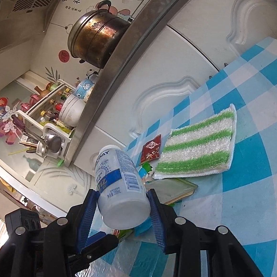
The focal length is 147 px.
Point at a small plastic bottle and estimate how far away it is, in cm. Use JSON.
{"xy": [120, 186], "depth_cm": 10.3}
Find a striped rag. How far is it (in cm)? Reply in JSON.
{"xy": [198, 146], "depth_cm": 16.1}
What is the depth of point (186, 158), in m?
0.17
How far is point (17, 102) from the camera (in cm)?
86.7
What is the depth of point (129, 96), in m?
0.39
